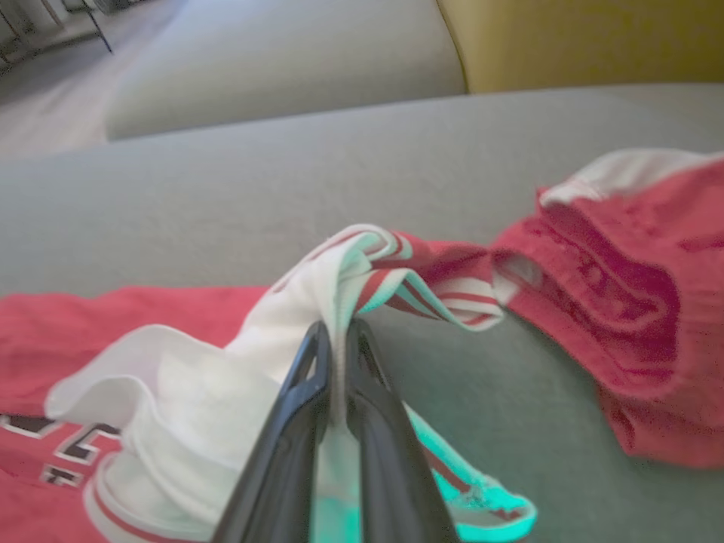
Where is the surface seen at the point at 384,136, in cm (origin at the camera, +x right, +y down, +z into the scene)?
(1.8, -11.1, 31.8)

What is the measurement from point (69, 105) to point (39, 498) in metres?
1.949

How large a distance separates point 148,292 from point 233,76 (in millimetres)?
443

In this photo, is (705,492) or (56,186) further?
(56,186)

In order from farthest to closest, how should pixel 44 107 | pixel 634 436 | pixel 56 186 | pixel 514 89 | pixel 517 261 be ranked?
pixel 44 107, pixel 514 89, pixel 56 186, pixel 517 261, pixel 634 436

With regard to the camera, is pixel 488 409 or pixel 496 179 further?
pixel 496 179

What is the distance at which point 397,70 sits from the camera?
1.725 ft

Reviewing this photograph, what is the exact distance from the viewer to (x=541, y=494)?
14.5 centimetres

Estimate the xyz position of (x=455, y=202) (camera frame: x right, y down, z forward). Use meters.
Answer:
(0.060, -0.044, 0.250)

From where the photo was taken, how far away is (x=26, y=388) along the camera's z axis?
0.605 ft

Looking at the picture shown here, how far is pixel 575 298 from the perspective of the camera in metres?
0.167

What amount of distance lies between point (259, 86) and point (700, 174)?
505 mm

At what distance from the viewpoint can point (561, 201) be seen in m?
0.186

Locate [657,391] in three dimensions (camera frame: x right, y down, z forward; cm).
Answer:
(10.0, 4.1, 12.8)

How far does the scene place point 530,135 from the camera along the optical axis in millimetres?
298

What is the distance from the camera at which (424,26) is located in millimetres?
577

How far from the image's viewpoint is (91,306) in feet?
0.676

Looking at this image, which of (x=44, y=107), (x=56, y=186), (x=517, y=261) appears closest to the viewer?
(x=517, y=261)

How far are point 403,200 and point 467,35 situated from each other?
408mm

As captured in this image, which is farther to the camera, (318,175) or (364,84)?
(364,84)

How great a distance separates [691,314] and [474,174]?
6.69 inches

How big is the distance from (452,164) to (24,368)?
11.87 inches

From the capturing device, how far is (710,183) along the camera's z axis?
0.184 metres
